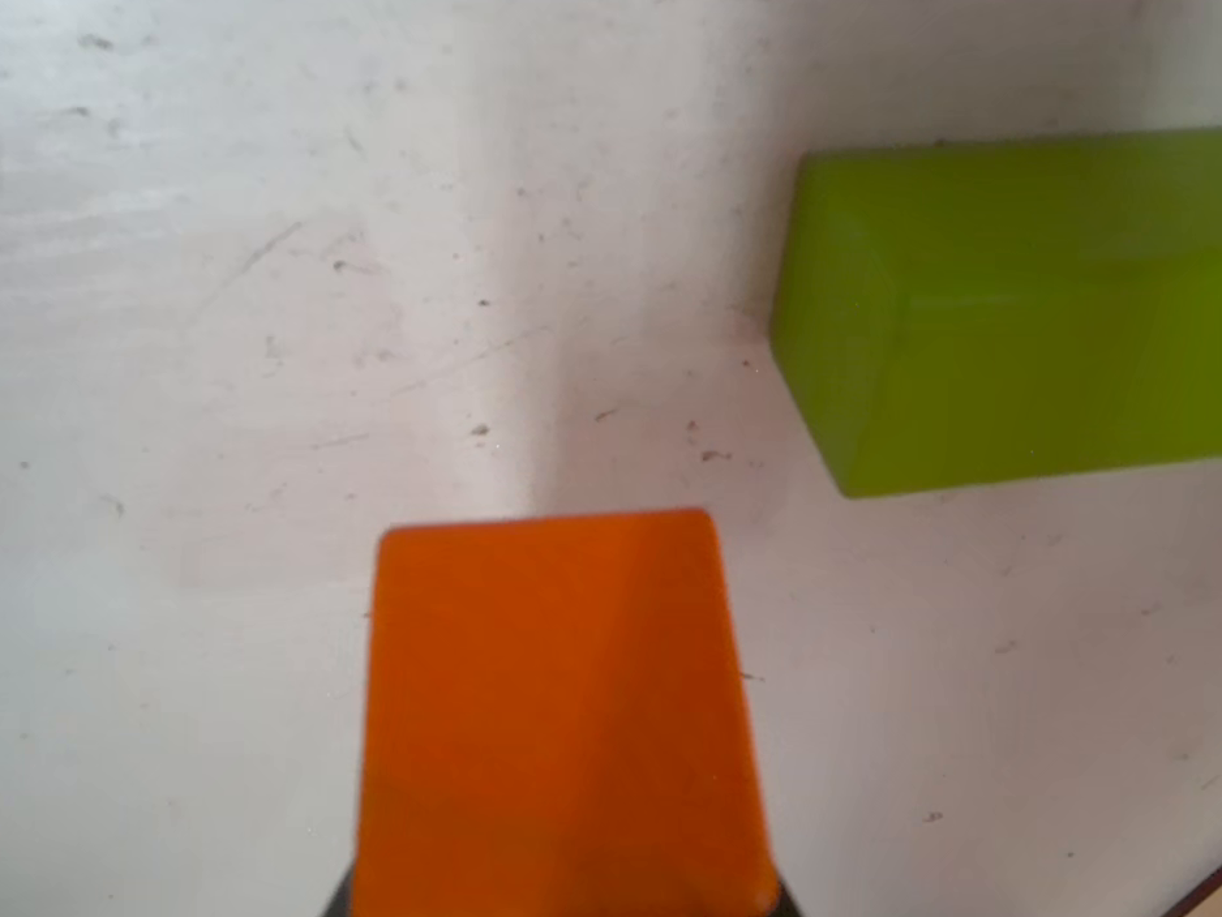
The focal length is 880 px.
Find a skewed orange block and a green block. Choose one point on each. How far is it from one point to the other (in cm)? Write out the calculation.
Skewed orange block: pixel (562, 827), depth ~ 6.7 cm
Green block: pixel (1058, 305), depth ~ 9.3 cm
Difference across the image ~ 6.5 cm
Depth difference = 9.3 - 6.7 = 2.6 cm
Total distance = sqrt(difference across the image**2 + depth difference**2) = sqrt(6.5**2 + 2.6**2) = 7.0 cm
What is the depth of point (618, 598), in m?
0.07
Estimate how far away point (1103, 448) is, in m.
0.11
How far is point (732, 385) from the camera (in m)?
0.13
